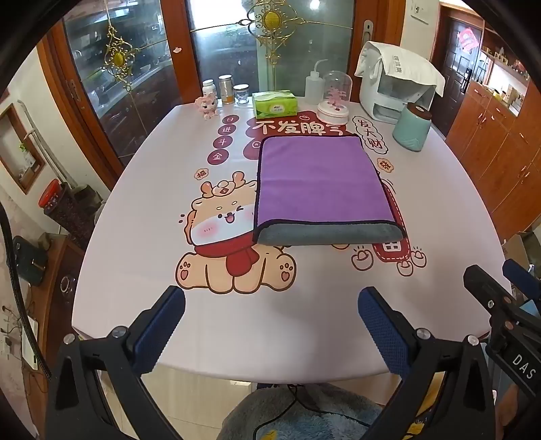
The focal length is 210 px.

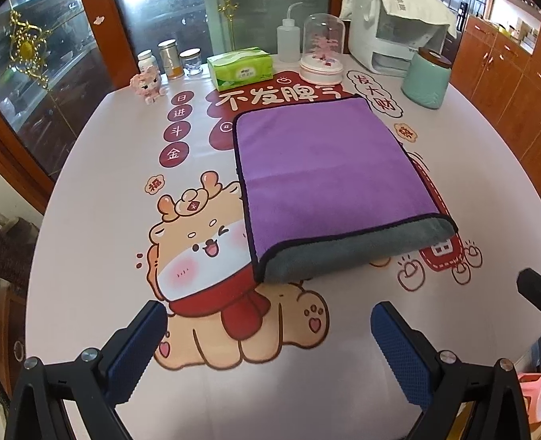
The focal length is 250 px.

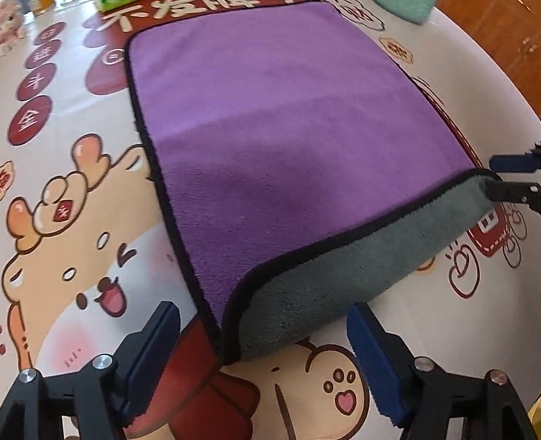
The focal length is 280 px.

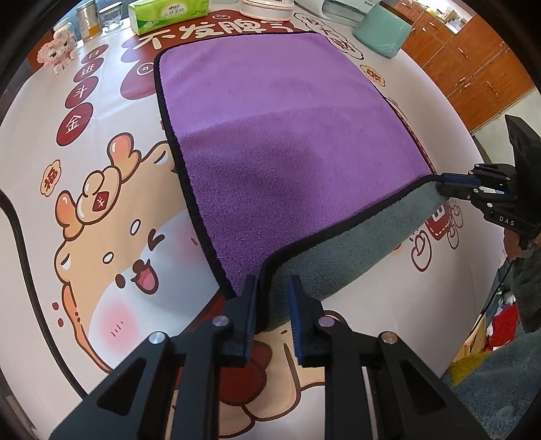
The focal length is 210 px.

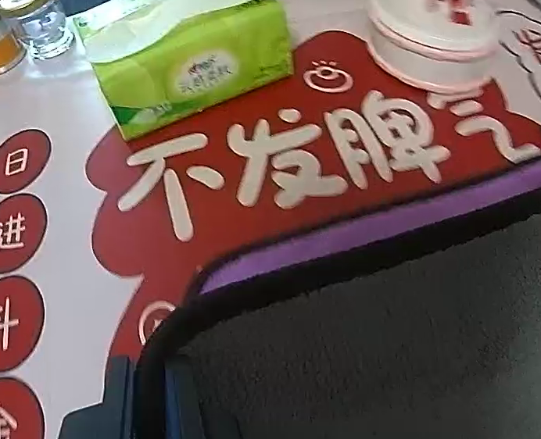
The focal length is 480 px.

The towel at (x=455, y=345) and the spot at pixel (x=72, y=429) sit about 13.4 centimeters from each other.
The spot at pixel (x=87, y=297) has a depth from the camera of 25.6 centimeters.
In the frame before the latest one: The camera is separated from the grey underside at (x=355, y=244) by 14.1 centimeters.
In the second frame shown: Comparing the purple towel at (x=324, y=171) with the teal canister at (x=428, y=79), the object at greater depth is the teal canister.
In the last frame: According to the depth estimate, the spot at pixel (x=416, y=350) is 15.8 centimeters from the camera.
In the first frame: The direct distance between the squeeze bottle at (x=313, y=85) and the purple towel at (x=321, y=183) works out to 43.7 centimeters.
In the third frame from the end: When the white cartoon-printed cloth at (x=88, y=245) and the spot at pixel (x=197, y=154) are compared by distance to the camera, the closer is the white cartoon-printed cloth at (x=88, y=245).
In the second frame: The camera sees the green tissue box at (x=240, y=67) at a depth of 46.0 centimeters.
